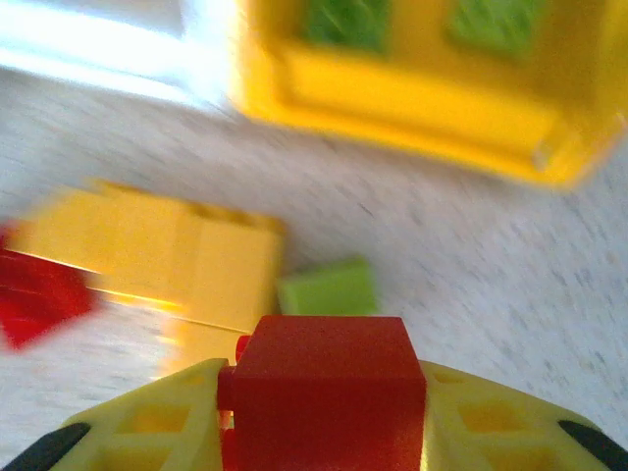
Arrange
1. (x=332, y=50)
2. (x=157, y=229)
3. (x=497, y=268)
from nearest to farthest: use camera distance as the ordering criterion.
(x=332, y=50), (x=157, y=229), (x=497, y=268)

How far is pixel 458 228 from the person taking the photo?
16.2cm

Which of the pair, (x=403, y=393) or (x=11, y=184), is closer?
(x=403, y=393)

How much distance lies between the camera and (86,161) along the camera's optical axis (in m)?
0.173

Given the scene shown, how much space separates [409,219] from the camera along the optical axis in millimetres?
163

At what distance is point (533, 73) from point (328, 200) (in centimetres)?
9.4

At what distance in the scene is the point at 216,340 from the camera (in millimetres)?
140

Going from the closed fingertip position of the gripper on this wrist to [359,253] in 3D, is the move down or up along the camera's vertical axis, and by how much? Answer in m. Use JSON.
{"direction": "up", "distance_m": 0.028}

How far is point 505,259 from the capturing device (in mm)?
161

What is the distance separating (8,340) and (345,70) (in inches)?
6.63

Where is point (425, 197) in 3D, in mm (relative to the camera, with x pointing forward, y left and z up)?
(162, -46, 18)

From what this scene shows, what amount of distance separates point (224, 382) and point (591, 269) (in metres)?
0.157

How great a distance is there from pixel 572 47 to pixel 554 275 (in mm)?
87

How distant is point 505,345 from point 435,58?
0.393 ft

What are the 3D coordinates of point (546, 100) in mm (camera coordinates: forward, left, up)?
(116, -70, 42)

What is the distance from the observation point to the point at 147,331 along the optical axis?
175 mm

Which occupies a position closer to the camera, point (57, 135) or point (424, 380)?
point (424, 380)

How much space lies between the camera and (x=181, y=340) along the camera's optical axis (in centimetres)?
14.1

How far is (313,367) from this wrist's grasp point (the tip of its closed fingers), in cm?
2.5

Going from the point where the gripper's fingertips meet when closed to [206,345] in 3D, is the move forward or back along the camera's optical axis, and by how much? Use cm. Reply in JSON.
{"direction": "forward", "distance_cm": 4.7}

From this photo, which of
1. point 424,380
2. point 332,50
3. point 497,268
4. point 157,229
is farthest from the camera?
point 497,268

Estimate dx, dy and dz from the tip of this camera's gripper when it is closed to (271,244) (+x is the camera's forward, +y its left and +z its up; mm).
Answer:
(44, 17, 33)

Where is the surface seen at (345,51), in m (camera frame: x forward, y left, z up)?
(0.128, -0.010, 0.063)

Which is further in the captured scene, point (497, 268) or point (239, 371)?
point (497, 268)

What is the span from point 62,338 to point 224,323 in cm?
9.5

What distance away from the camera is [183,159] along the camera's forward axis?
0.555ft

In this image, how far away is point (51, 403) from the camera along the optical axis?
18.0 centimetres
